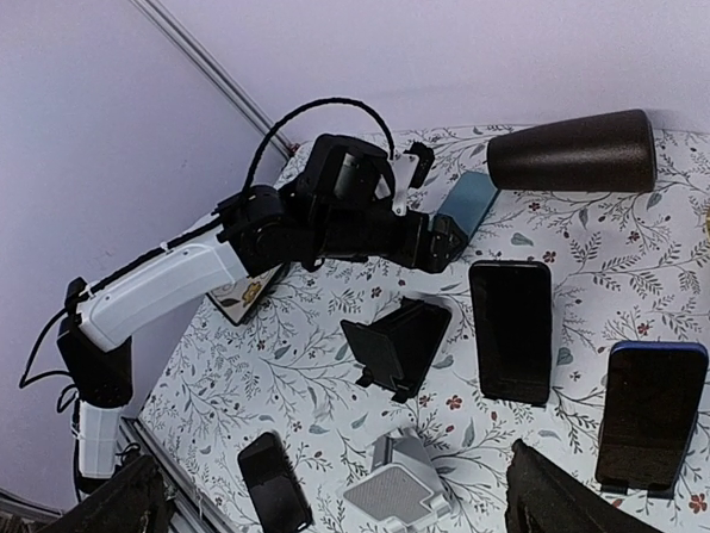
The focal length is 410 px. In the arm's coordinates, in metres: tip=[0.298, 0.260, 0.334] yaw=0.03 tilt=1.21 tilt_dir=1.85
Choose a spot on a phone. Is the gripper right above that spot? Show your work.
Phone: pixel (282, 507)
Where the gripper would land: (527, 512)
Offset right in the image ≈ -0.284 m
Offset up in the image ≈ 0.043 m
Image right, in the arm's axes = (cos(yaw), sin(yaw)) = (cos(0.03), sin(0.03)) = (1.000, 0.030)
Image up, in the arm's axes = (-sin(yaw), cos(yaw)) = (-0.030, 1.000)
Move = offset right · image right + offset up · image up = -0.284 · (1.000, 0.030) + 0.043 · (-0.030, 1.000) = (-0.285, 0.034) m
Target = tip + move = (0.298, 0.260) + (-0.285, 0.034) = (0.013, 0.294) m
Length of the move = √((-0.285)² + 0.034²) = 0.287 m
Lined up (within 0.02 m)? 0.287 ≥ 0.02, so no
